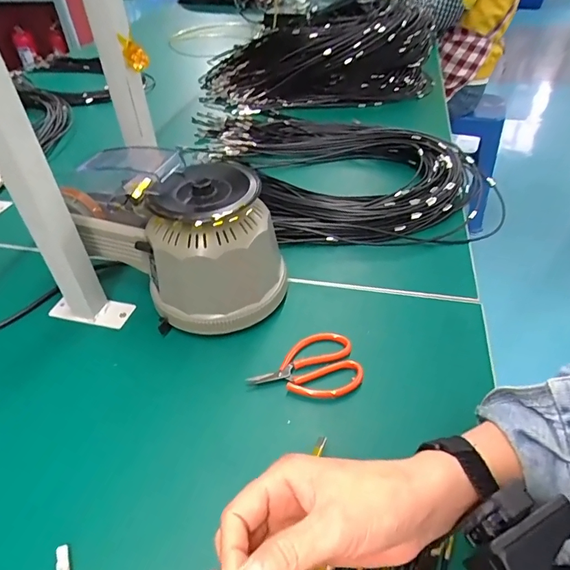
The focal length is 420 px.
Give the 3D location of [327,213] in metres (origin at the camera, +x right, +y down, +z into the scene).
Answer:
(0.062, -0.103, 0.613)

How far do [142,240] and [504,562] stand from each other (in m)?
0.409

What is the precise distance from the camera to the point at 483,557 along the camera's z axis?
222mm

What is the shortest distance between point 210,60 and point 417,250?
1085mm

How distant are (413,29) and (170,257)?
85.6cm

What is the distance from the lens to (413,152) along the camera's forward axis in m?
0.742

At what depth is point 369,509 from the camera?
0.212 m

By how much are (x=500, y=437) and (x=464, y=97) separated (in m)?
1.528

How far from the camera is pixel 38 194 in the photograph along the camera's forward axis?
0.396 m

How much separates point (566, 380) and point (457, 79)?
1.452 m

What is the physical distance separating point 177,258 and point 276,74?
88.1 centimetres

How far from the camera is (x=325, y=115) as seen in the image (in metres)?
0.914

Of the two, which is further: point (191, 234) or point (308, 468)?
point (191, 234)

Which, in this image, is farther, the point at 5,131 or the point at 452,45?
the point at 452,45

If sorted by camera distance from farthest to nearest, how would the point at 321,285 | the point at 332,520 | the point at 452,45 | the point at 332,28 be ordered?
the point at 452,45 > the point at 332,28 > the point at 321,285 > the point at 332,520

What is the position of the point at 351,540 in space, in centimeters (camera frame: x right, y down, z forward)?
(3.2, 12.3, 20.2)

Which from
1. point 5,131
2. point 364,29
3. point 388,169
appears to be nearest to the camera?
point 5,131

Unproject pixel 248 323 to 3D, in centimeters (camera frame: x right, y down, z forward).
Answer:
(-4.1, 4.3, 47.4)

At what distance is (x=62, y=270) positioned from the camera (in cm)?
45.3

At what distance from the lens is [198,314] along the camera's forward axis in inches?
17.96

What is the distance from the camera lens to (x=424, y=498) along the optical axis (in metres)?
0.224

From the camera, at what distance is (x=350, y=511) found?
8.25 inches

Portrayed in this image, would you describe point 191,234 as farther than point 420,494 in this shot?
Yes
